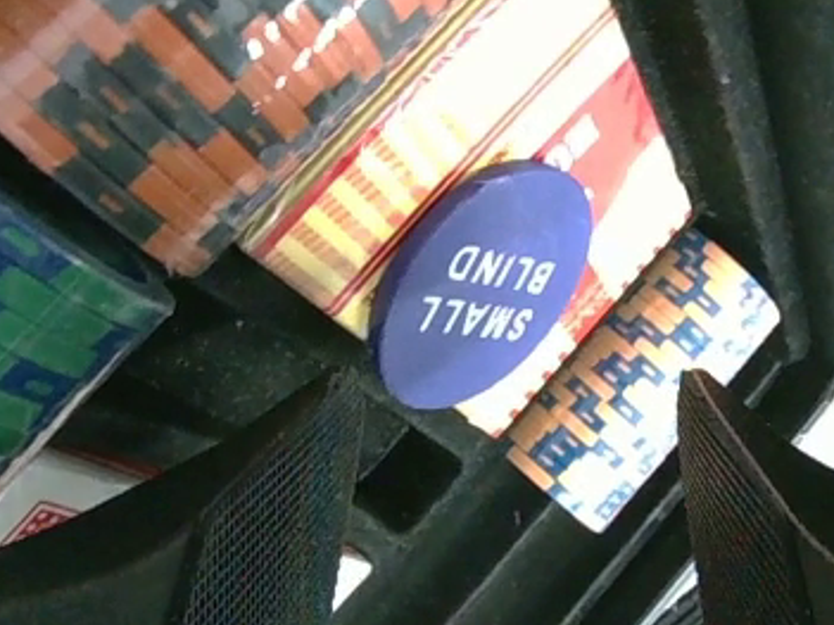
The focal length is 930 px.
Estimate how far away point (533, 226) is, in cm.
15.9
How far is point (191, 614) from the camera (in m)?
0.08
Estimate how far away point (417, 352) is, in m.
0.15
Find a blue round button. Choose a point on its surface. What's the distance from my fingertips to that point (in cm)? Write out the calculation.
Where the fingertips would meet: pixel (516, 386), depth ≈ 14.9 cm
Blue round button: pixel (485, 274), depth ≈ 15.5 cm
Forward = object depth − fingertip depth = 15.5 − 14.9 = 0.6 cm
Right of the fingertips ≈ -0.5 cm
Down from the fingertips ≈ -1.8 cm
Total distance = √(forward² + right² + down²) = √(0.6² + (-0.5)² + (-1.8)²) = 2.0 cm
